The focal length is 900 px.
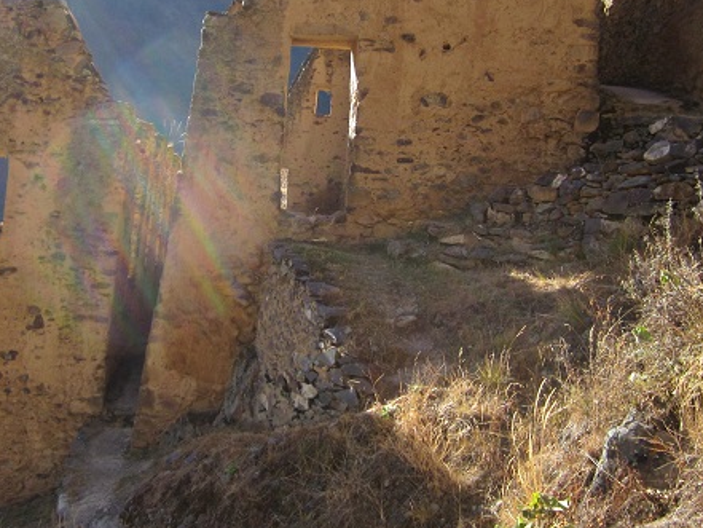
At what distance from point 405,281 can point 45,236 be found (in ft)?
12.0

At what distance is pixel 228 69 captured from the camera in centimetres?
860

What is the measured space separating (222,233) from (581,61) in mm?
3857

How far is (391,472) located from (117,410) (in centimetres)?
486

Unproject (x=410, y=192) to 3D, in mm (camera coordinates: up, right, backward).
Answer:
(705, 570, -8844)

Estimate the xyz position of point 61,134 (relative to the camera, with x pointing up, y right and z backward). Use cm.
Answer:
(128, -289, -874)

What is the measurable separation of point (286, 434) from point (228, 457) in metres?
0.48

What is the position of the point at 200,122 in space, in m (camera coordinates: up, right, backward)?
(1.37, -1.47, -8.57)

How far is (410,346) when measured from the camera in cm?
634

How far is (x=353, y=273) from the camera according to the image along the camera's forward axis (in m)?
7.75

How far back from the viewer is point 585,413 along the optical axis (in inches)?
171

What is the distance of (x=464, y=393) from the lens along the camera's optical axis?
520 centimetres

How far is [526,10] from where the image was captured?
28.7ft

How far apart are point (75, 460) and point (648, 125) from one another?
610 centimetres

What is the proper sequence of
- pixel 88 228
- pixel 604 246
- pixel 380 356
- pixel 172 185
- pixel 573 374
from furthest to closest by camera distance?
pixel 172 185
pixel 88 228
pixel 604 246
pixel 380 356
pixel 573 374

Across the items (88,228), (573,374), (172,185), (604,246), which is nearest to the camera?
(573,374)

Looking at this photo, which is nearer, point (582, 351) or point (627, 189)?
point (582, 351)

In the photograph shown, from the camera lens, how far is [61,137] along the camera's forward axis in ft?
28.7

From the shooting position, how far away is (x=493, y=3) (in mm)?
8725

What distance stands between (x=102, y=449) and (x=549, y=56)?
5.70 m

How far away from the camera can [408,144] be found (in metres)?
8.81

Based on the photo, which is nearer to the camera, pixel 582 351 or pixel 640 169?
pixel 582 351
